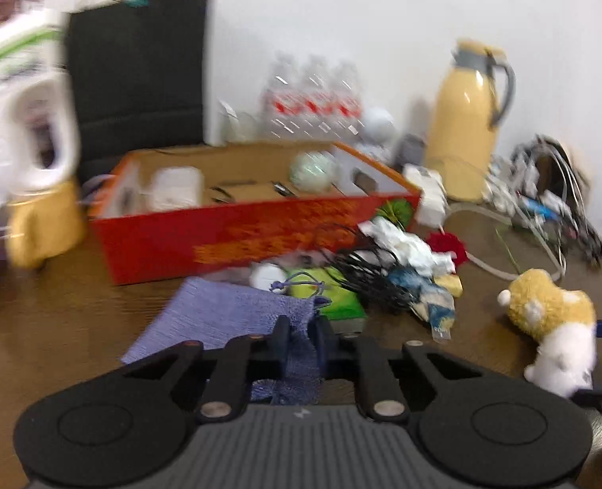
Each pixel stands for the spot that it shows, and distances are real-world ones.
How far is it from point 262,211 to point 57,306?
21.8 cm

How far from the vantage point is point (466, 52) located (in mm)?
401

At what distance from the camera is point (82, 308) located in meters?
0.208

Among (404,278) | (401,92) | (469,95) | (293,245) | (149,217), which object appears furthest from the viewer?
(401,92)

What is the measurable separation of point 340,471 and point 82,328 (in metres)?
0.242

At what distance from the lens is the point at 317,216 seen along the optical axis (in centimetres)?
27.2

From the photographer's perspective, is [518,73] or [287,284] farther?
[518,73]

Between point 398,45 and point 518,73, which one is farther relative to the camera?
point 518,73

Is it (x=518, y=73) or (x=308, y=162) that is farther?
(x=518, y=73)

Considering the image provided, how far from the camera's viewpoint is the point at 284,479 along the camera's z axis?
3.8 cm

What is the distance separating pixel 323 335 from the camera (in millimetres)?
111

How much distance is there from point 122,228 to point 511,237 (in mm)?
525

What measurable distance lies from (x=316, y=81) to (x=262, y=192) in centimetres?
25.4

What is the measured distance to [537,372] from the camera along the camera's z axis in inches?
6.16

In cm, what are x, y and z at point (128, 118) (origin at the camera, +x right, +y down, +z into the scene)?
(-26.3, -19.4, 36.7)

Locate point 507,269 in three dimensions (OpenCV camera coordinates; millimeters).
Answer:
(267, 31, 316)

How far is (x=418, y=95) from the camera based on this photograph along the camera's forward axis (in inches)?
23.84

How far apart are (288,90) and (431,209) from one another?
0.320 m

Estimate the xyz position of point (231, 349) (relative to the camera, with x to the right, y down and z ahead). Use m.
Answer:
(-0.022, 0.033, 0.088)

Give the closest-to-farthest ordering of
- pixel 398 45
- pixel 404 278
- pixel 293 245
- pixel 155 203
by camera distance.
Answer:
1. pixel 404 278
2. pixel 293 245
3. pixel 155 203
4. pixel 398 45

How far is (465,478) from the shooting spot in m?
0.033

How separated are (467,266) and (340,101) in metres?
0.383

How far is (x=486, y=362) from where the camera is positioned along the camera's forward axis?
19.5 centimetres
